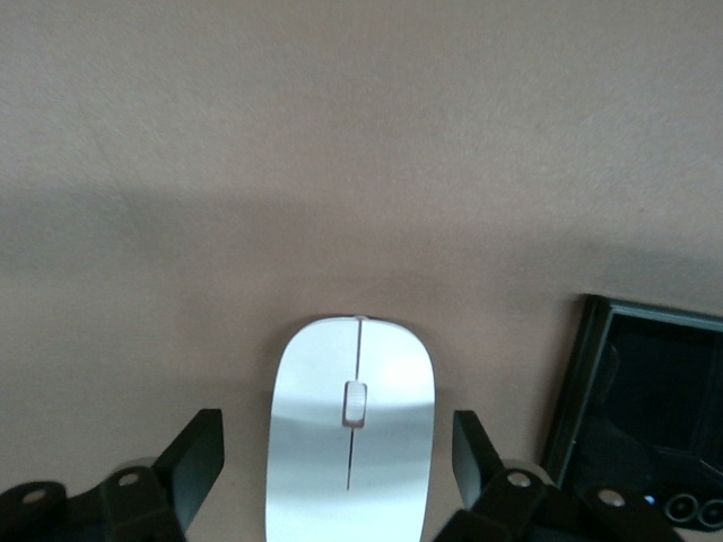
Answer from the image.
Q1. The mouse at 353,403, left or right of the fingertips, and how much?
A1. right 6 mm

